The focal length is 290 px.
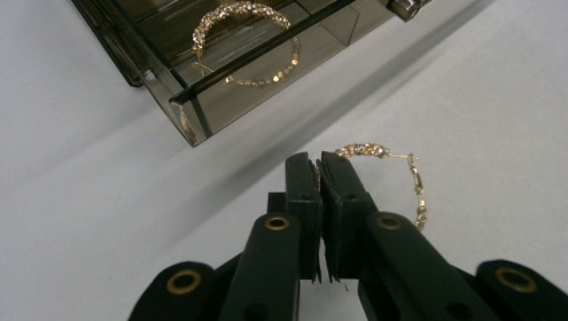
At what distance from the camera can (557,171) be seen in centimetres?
14.1

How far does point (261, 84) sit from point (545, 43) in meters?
0.190

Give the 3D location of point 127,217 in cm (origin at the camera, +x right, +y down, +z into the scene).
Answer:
(-6.9, 2.5, 12.7)

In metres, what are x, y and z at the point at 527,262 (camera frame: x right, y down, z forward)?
(0.103, 0.043, 0.122)

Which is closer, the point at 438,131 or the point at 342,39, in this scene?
the point at 342,39

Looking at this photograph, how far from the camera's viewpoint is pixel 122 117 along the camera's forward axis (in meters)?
0.148

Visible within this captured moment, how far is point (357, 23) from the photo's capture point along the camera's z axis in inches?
4.52

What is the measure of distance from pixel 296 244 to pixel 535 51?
204mm

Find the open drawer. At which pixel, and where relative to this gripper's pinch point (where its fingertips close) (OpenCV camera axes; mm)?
(202, 100), offset (-33, -25, -28)

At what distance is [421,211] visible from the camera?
0.129m

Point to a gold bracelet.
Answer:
(417,187)

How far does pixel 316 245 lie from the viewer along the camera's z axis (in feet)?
0.251

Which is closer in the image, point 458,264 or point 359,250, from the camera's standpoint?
point 359,250

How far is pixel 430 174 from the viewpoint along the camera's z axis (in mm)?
139

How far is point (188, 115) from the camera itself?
85 mm

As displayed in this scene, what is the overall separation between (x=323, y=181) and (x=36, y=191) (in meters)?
0.131

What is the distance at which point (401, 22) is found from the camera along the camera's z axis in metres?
0.183

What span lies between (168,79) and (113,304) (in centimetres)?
9.0

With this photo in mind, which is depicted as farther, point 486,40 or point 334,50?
point 486,40
